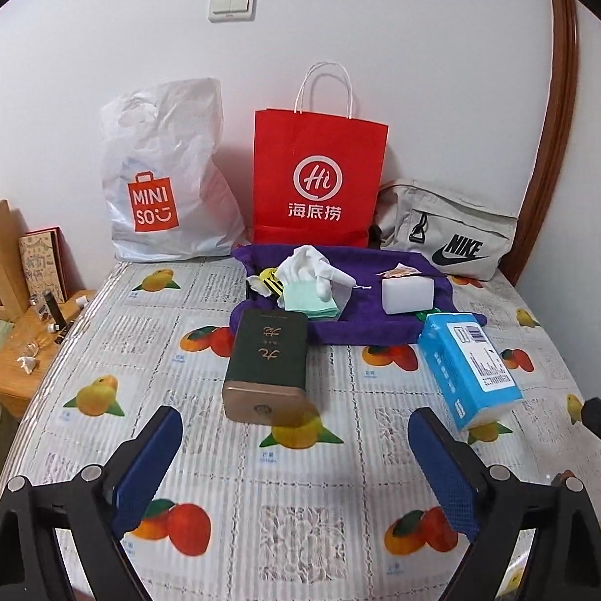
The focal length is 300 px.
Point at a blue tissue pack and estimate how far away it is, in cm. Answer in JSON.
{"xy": [478, 388], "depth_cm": 29.8}
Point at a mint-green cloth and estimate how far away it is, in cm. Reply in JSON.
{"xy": [301, 297], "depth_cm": 40.1}
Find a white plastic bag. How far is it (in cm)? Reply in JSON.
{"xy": [173, 208], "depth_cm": 42.2}
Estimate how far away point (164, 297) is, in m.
0.447
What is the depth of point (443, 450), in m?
0.083
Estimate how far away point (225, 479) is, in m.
0.260
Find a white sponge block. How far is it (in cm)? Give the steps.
Pixel: (402, 295)
Endpoints: (406, 276), (409, 312)
Apparent size = sqrt((409 - 406)^2 + (312 - 276)^2) = 36 px
Physical size ≈ 5.5 cm
Depth = focal length * physical size / apparent size = 300 * 5.5 / 36 = 45.8 cm
